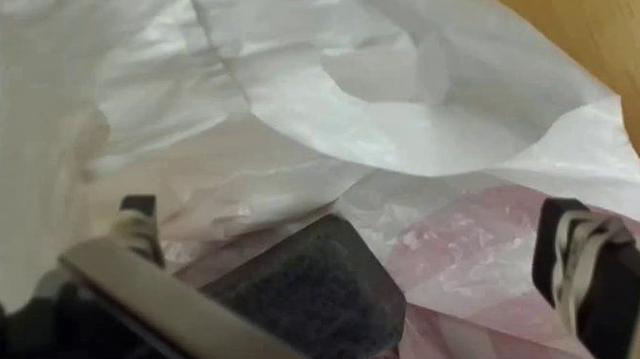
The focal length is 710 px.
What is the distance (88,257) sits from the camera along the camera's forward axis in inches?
4.51

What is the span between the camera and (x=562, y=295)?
16.3cm

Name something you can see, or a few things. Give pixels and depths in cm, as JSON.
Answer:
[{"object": "eraser", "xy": [324, 291], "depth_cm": 27.2}]

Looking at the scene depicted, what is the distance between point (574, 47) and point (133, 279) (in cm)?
22.6

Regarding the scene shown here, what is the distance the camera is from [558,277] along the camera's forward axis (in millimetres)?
165

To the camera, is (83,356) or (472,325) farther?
(472,325)

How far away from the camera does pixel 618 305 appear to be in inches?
5.67

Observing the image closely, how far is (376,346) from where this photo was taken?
10.89 inches

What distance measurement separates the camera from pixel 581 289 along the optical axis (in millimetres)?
155

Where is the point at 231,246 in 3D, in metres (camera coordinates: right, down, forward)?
(-0.037, 0.028, 0.298)

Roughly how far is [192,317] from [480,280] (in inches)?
8.55

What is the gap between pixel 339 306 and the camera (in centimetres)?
27.3

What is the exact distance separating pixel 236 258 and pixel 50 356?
0.194 meters

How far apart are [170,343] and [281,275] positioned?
184mm

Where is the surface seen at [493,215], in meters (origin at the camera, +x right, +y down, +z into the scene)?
(0.065, 0.013, 0.288)

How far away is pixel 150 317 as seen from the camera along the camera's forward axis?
0.319 feet
